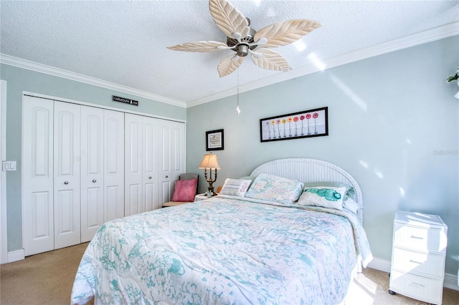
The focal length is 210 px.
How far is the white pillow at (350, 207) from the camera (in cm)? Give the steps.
Opposite edges: (343, 200), (359, 209)
Real size ≈ 19.1 cm
Size in the image = √((359 - 343)² + (209 - 200)²) = 18 px
Distance = focal length × real size / size in the image = 210 × 19.1 / 18 = 222.8 cm
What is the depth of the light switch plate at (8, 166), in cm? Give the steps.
Opposite edges: (2, 166), (16, 166)
Real size ≈ 17.5 cm
Size in the image = 16 - 2 = 14 px
Distance = focal length × real size / size in the image = 210 × 17.5 / 14 = 262.5 cm
